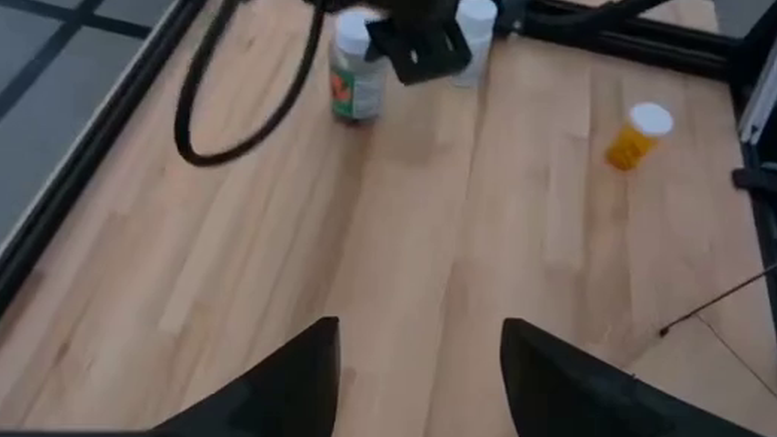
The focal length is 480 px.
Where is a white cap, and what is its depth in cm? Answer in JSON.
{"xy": [650, 117], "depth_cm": 52.3}
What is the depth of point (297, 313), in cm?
45.0
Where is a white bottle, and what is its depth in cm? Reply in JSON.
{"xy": [474, 17], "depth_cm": 53.7}
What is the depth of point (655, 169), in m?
0.58
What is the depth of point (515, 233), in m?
0.51
